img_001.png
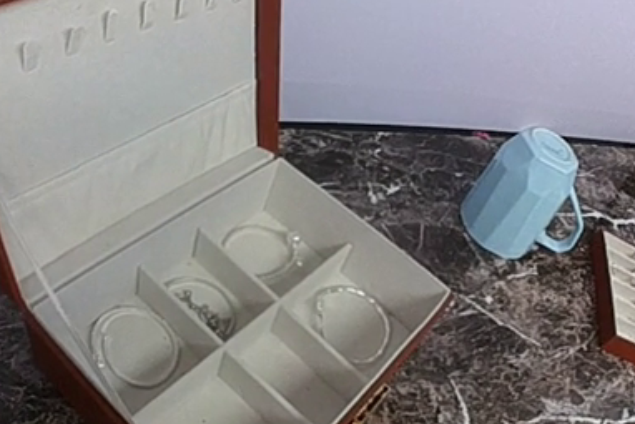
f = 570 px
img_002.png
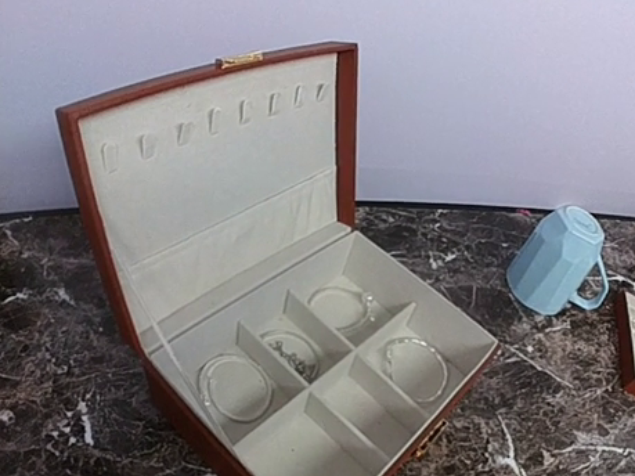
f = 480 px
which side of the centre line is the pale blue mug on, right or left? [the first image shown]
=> right
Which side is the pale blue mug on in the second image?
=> right
